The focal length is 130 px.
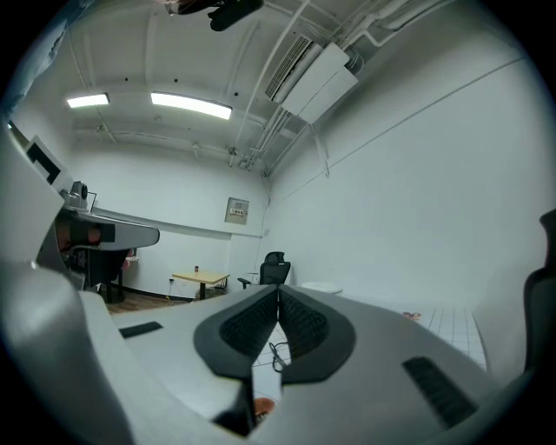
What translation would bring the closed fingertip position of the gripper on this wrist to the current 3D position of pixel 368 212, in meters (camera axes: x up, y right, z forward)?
(0.114, 0.731, 0.833)

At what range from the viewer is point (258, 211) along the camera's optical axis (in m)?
2.719

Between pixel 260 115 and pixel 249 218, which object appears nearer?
pixel 260 115

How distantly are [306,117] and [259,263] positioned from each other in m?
2.477

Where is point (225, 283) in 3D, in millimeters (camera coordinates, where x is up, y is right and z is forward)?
(-1114, -934, 2076)

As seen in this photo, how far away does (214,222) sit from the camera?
2.280 metres

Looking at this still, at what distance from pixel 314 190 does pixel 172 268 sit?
2.596 m

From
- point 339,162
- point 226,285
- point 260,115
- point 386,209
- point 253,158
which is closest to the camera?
point 386,209

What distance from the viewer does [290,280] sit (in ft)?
5.580

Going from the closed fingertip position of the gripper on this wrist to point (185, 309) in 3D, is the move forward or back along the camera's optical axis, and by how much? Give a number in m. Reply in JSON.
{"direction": "back", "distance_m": 0.049}

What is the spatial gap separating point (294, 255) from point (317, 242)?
468 millimetres

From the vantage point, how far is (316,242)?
1.417 meters

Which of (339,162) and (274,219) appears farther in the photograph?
(274,219)

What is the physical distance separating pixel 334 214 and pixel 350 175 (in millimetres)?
416

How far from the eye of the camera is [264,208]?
109.99 inches

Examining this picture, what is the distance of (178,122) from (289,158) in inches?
86.39

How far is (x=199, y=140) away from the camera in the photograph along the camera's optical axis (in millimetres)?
1997

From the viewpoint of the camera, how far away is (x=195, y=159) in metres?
2.263

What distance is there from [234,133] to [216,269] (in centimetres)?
252.7

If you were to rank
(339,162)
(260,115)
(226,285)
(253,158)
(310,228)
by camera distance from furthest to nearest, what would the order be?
(253,158) > (226,285) > (260,115) > (310,228) > (339,162)

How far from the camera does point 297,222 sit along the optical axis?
1.799m

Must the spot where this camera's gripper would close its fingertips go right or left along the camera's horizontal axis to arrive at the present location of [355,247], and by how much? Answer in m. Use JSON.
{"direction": "right", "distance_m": 0.649}

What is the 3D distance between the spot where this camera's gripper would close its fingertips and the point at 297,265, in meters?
1.638

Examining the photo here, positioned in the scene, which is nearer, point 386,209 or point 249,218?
point 386,209

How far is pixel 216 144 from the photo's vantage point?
2.154 metres

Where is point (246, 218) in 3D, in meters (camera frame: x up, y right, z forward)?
(0.030, -0.652, 2.580)

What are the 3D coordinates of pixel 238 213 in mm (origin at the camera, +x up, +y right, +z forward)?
(133, -799, 2532)
